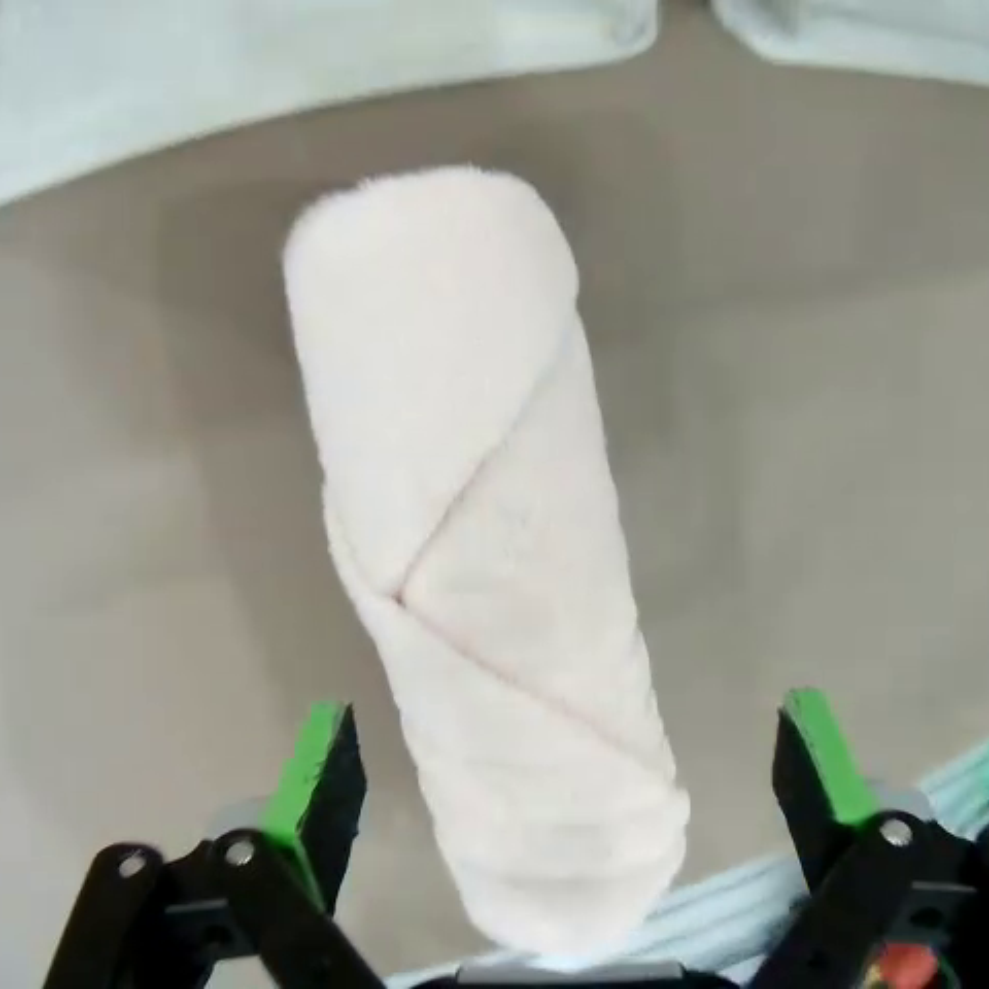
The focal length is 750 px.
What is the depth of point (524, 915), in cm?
19.1
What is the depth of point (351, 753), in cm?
12.7
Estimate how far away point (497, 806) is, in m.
0.18
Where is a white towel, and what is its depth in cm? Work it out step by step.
Pixel: (479, 547)
Endpoints: (351, 594), (621, 537)
Apparent size = sqrt((621 - 351)^2 + (594 - 537)^2) = 276 px
Real size ≈ 7.0 cm
Distance = focal length * real size / apparent size = 750 * 7.0 / 276 = 19.0 cm
